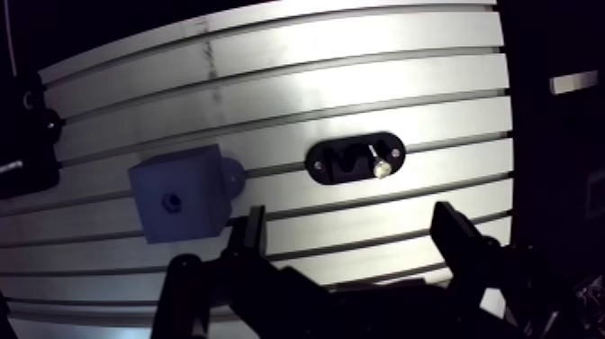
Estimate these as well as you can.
the black oval holder located at column 335, row 164 to the shiny silver bolt located at column 378, row 164 straight line = 5.1 cm
breadth of the black oval holder located at column 335, row 164 = 4.5 cm
the black oval holder located at column 335, row 164 depth estimate = 34.3 cm
